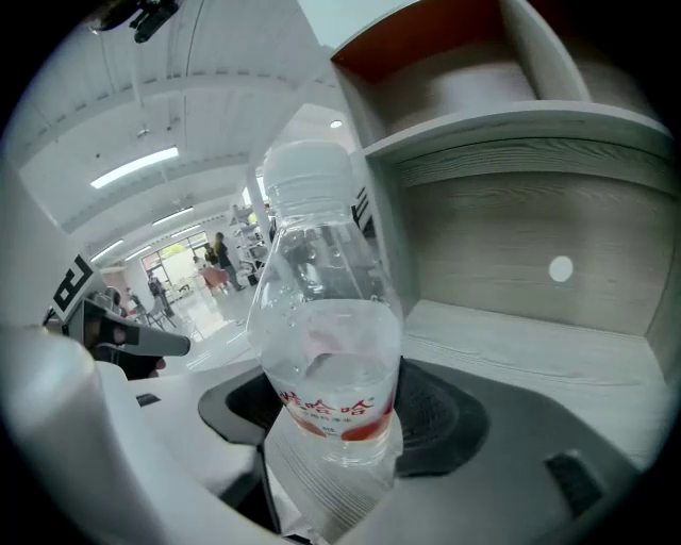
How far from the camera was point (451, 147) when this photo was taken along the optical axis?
199 millimetres

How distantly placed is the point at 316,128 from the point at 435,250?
10.391 feet

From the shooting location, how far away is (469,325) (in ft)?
0.868

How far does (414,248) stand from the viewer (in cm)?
34.7

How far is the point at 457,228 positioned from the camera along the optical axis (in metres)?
0.273

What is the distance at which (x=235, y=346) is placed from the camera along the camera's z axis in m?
1.590

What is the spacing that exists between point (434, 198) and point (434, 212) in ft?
0.092

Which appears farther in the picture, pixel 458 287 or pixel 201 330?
pixel 201 330

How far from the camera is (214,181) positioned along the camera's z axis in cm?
263.5

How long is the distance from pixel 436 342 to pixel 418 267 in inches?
7.05

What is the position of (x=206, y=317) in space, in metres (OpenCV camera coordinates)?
(-2.544, 0.799, 2.474)

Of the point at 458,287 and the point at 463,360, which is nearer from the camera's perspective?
the point at 463,360

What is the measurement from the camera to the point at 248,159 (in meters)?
2.624

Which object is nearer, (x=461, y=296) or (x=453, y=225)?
(x=453, y=225)

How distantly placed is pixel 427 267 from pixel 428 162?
22.6 cm

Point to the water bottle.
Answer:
(331, 320)

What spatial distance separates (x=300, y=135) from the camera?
2.299 metres

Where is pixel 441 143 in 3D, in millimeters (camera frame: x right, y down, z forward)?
(154, -205, 182)
